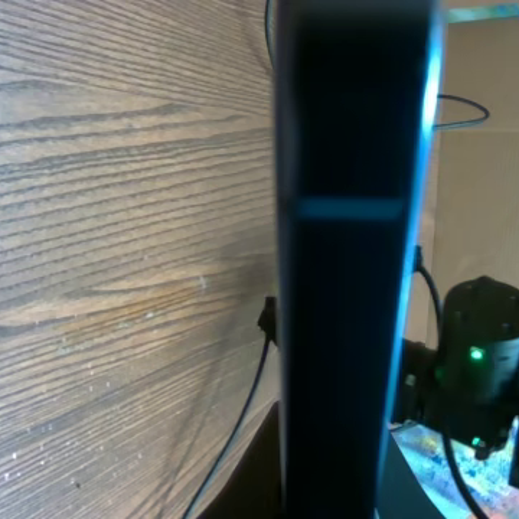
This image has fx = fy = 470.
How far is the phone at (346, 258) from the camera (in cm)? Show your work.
Real size ≈ 1.4 cm
Edges: (279, 257), (412, 259)
Size in the image = √((412 - 279)² + (259 - 257)²) = 133 px
Depth = focal length × real size / size in the image = 470 × 1.4 / 133 = 4.9 cm
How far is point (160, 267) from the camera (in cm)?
34.0
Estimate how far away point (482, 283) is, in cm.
30.4
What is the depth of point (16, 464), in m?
0.262
